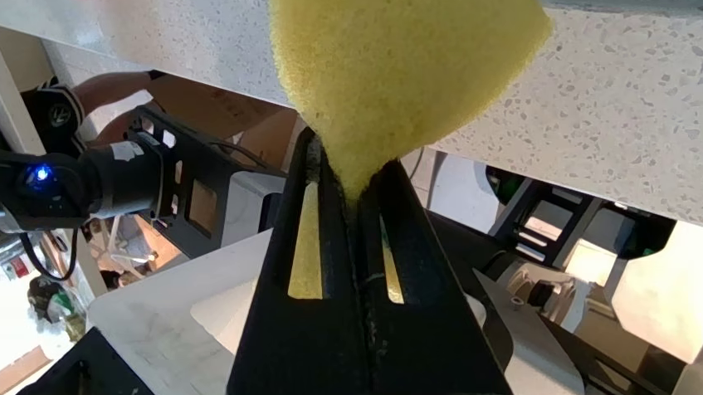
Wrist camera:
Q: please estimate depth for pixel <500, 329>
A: roughly 42.6 cm
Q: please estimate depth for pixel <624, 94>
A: roughly 25.9 cm
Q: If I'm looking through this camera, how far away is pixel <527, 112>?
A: roughly 29.5 cm
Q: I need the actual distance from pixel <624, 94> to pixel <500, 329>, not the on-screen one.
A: roughly 22.3 cm
